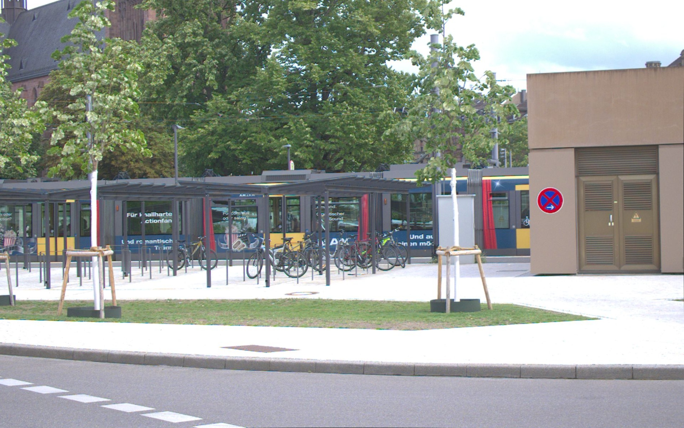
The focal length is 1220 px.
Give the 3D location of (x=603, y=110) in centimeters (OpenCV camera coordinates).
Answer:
(588, -219, 2723)

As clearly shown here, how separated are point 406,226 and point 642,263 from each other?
9489 mm

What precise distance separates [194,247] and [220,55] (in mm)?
43954

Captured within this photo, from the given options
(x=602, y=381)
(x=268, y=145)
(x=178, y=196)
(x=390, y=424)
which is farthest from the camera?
(x=268, y=145)

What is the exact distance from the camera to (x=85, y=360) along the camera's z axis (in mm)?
13413

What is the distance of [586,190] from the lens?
2746 centimetres

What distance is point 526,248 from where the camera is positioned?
4046cm

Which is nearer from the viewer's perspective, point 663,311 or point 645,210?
point 663,311

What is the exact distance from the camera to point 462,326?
17.1m

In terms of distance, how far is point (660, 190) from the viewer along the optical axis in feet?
89.2

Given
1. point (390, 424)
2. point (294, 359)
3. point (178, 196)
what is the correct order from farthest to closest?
point (178, 196)
point (294, 359)
point (390, 424)

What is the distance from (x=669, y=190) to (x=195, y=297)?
1076cm

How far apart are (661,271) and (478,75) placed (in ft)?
27.0

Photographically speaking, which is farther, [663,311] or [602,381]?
[663,311]

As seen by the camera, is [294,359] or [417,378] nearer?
[417,378]

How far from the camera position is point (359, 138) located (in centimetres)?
7174

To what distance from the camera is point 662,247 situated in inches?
1072

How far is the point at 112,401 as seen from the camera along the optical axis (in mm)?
9993

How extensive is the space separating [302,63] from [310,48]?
1444 mm

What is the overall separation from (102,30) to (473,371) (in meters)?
11.4

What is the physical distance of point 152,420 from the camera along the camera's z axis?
8862mm

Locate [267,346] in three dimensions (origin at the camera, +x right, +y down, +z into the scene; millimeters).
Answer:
(-822, 1544, 13828)

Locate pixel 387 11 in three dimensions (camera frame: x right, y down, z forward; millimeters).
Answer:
(2803, -11618, 72067)
